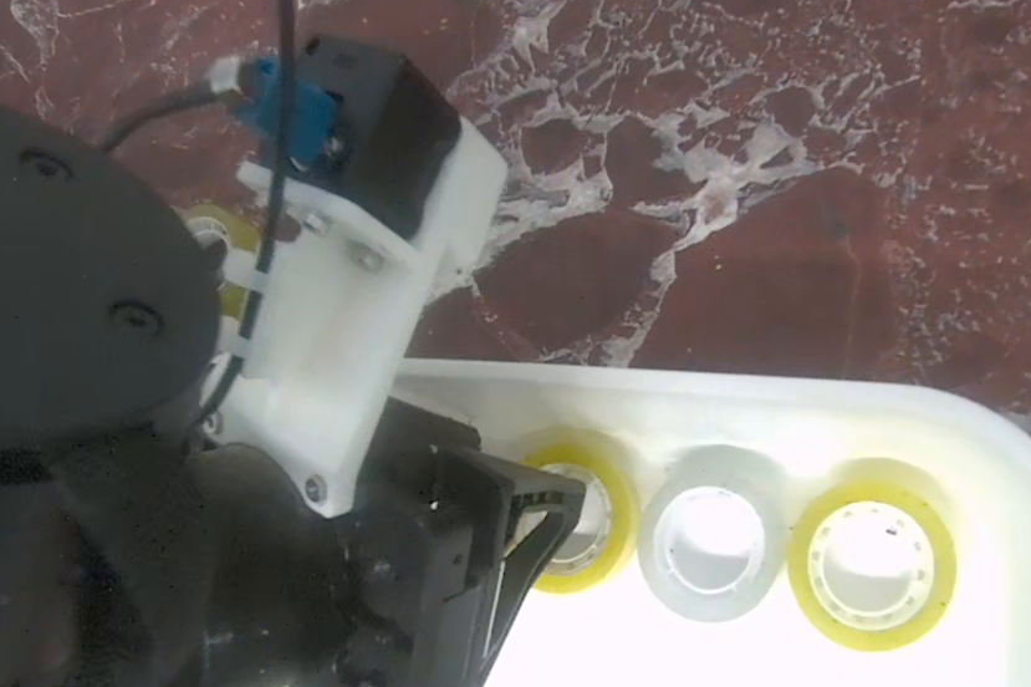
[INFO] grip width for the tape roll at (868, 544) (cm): 4.8
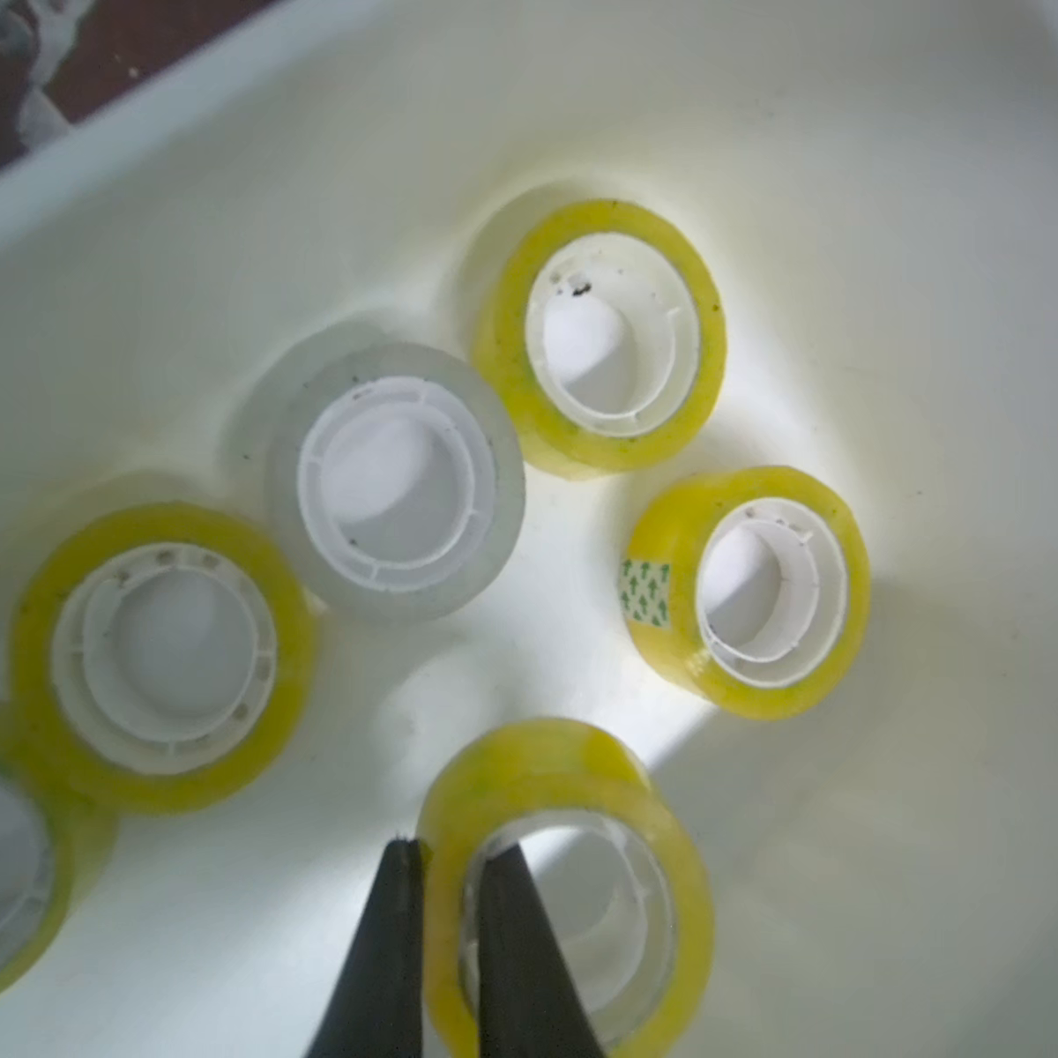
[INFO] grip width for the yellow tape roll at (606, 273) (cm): 4.9
